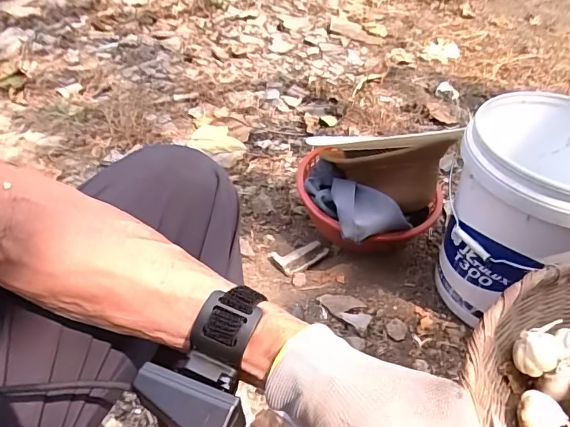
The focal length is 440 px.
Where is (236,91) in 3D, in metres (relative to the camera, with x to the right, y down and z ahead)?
(-0.158, -0.407, 1.488)

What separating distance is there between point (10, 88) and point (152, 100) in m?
0.402

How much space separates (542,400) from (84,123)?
1314mm

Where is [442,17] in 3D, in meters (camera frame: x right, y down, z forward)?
(0.856, -1.066, 2.315)

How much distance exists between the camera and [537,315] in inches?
17.77

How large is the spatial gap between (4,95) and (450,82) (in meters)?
1.464

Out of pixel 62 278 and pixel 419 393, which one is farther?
pixel 62 278

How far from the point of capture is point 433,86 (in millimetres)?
1625

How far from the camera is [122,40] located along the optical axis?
66.21 inches

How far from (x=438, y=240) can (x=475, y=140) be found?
366 mm

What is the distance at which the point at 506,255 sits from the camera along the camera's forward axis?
696 mm

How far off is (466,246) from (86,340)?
0.639 meters

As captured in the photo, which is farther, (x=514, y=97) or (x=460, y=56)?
(x=460, y=56)

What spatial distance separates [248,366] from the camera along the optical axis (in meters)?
0.284

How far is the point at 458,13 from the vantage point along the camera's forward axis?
2.162 meters

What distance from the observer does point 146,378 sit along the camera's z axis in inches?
11.22

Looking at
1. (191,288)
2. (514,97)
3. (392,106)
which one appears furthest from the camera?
(392,106)

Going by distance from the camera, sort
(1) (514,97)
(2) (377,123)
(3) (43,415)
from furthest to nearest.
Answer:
(2) (377,123), (1) (514,97), (3) (43,415)

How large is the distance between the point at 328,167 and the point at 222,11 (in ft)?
4.118

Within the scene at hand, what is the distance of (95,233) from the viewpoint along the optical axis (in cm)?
31.3

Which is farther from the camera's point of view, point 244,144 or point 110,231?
point 244,144

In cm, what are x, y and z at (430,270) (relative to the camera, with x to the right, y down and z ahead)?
(33.1, 13.0, 96.8)

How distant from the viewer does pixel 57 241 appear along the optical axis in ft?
1.007
